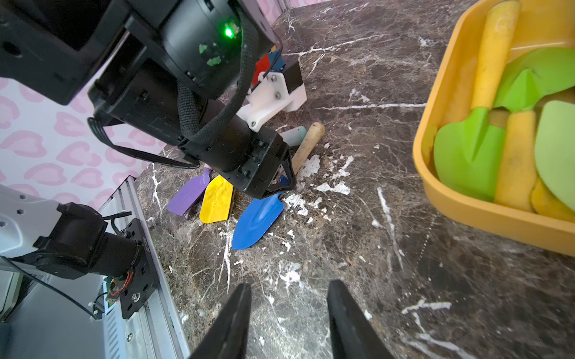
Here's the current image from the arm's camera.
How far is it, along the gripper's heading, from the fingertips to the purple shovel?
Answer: 28.0 cm
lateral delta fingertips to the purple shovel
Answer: Left by 18.4 cm
